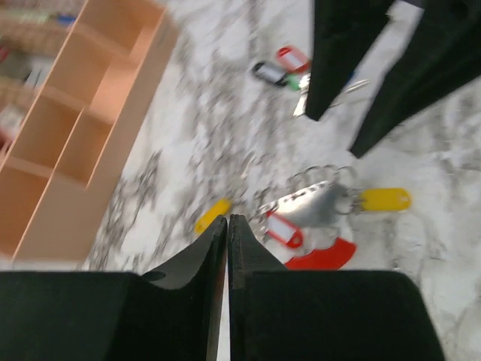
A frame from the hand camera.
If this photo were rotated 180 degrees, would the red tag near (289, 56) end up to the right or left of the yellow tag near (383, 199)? right
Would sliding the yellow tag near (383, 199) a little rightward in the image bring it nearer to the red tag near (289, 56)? no
